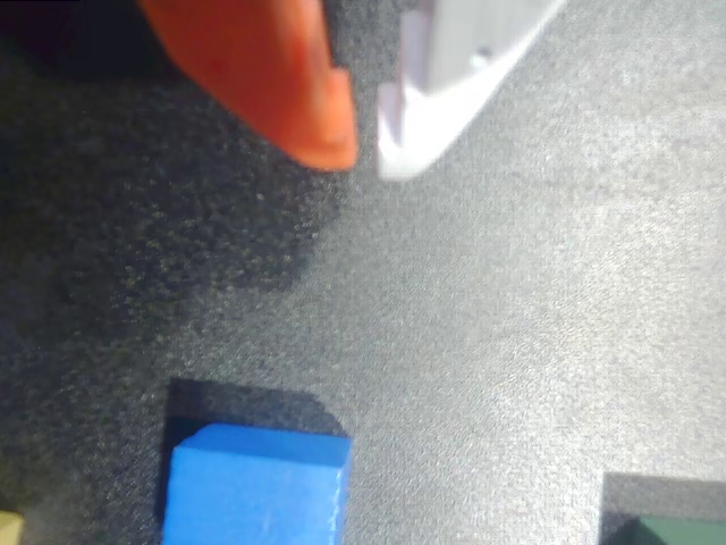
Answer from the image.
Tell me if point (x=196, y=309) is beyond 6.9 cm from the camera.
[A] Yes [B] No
A
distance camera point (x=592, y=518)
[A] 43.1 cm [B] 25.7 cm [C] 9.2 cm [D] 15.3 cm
D
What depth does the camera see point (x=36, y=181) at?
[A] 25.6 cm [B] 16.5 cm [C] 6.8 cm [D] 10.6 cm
B
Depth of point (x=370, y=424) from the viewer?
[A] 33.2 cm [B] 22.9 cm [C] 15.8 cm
C
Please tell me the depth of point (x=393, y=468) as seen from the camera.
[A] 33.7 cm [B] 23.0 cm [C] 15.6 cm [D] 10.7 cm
C
